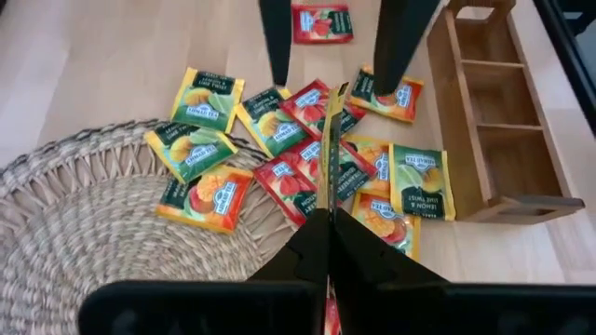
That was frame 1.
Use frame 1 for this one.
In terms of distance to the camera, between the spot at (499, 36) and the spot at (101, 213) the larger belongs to the spot at (499, 36).
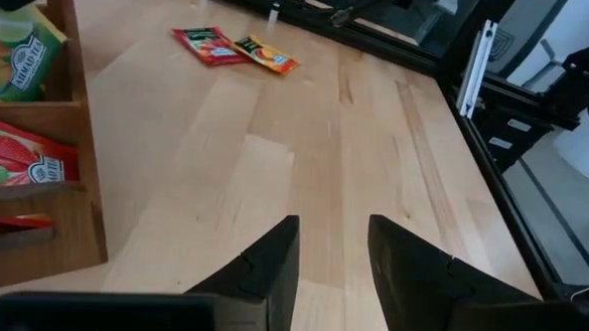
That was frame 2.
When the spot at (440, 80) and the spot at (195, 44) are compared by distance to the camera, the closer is the spot at (195, 44).
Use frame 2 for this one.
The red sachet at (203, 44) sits 38.5 centimetres from the camera.
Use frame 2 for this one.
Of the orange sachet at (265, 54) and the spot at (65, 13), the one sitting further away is the orange sachet at (265, 54).
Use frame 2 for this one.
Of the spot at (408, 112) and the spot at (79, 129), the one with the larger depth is the spot at (408, 112).
